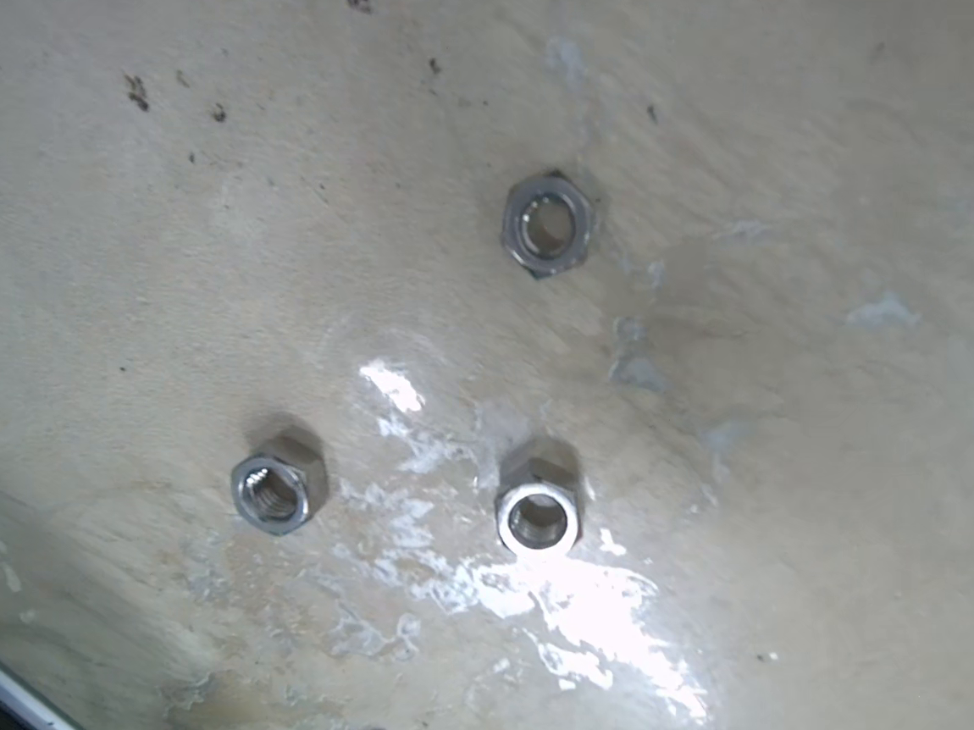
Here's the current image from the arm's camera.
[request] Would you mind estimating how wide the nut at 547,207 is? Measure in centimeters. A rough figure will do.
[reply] 2cm.
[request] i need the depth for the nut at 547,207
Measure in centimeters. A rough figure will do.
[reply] 11cm.
